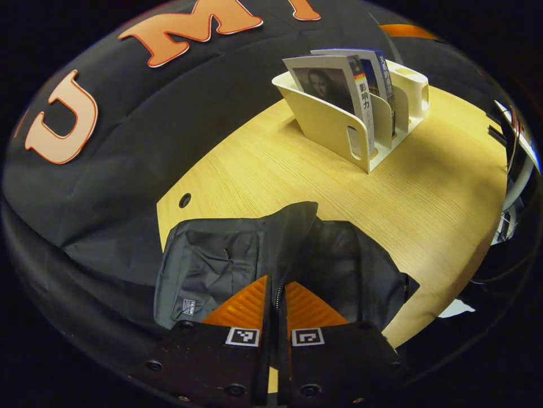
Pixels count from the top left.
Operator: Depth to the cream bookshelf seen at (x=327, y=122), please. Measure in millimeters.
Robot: 282 mm.
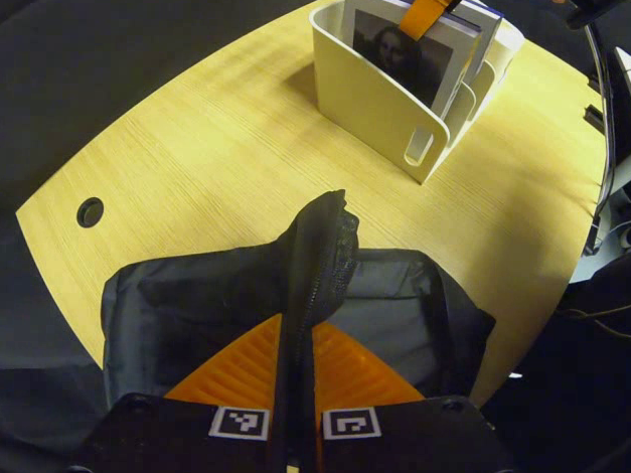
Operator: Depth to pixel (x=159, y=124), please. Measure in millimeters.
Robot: 453 mm.
